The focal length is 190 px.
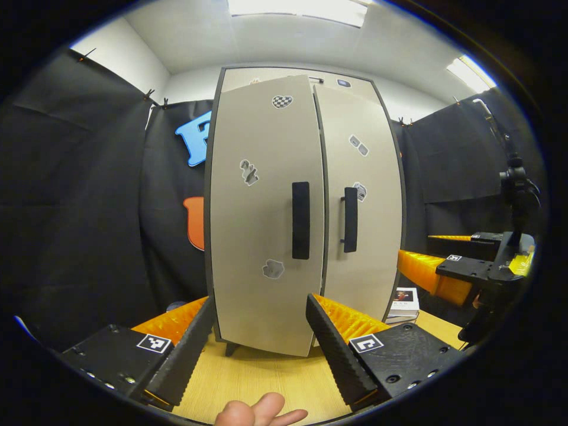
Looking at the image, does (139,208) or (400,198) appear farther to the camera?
(139,208)

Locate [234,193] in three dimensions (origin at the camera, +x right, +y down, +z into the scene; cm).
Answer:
(-10.7, -4.9, 39.9)

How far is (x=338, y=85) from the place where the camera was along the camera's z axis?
0.486 m

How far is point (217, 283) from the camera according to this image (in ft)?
1.352

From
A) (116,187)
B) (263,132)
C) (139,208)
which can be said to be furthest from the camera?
(139,208)

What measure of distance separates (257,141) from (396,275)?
1.673 feet

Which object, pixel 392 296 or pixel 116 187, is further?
pixel 116 187

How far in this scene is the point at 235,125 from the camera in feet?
1.325

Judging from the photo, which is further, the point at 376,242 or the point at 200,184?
the point at 200,184

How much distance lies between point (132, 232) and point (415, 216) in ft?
5.751

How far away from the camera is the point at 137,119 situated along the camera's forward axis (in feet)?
2.480

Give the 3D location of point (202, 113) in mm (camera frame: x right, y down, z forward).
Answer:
(-549, -793, 1054)

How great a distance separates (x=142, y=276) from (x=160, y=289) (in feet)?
0.514

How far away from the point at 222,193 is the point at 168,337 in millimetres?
372

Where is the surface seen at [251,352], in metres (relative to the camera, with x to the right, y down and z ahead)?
(-0.093, 0.531, 0.461)

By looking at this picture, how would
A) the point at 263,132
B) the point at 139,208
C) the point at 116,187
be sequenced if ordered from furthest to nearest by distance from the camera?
the point at 139,208, the point at 116,187, the point at 263,132

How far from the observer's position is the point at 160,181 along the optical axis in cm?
90.9

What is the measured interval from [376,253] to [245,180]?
1.126 ft

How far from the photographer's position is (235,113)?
1.334 ft

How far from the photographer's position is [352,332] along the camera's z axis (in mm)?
87

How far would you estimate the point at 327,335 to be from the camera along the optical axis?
0.094 meters

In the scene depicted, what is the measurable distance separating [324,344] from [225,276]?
35.8cm

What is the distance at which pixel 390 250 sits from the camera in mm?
405
